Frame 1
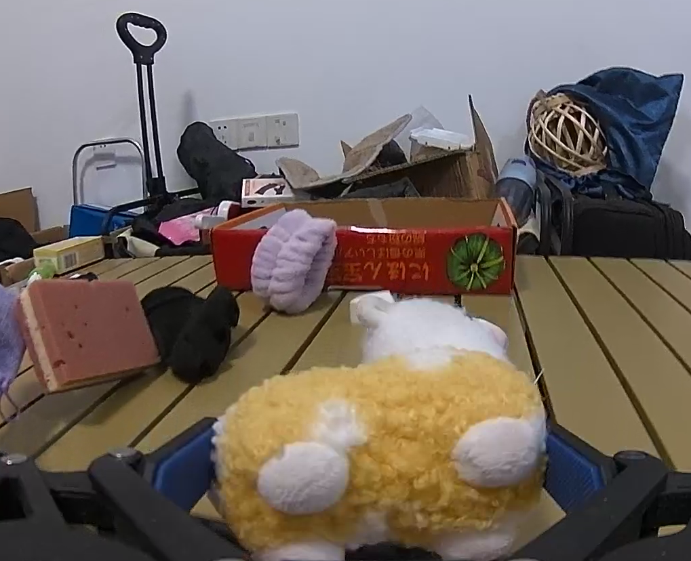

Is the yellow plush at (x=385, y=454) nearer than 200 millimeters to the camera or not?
yes

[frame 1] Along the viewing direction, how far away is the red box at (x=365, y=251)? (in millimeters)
514

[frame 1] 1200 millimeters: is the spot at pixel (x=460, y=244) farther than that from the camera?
no

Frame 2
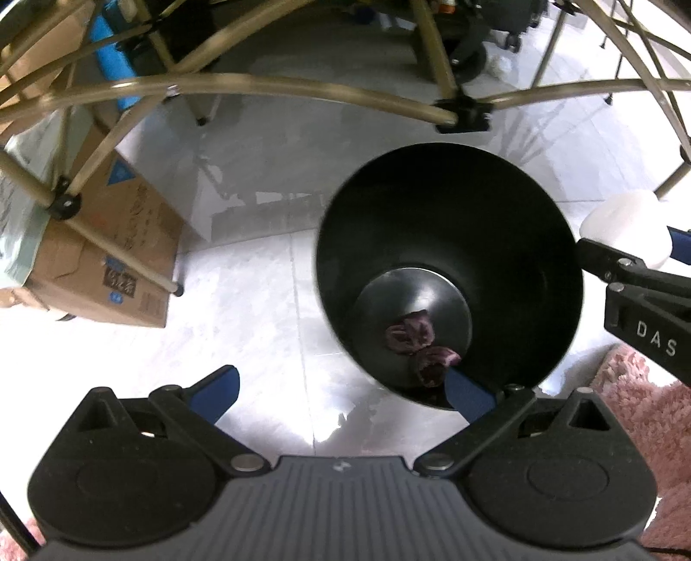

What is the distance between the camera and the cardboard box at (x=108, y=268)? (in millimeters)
356

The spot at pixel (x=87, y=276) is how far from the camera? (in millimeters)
315

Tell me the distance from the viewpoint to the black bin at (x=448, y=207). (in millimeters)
331

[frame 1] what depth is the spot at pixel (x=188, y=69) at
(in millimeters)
1299

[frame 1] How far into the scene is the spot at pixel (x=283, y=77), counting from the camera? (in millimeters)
1253

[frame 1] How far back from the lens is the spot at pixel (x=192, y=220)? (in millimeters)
1001

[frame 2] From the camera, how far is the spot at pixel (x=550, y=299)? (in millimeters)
249

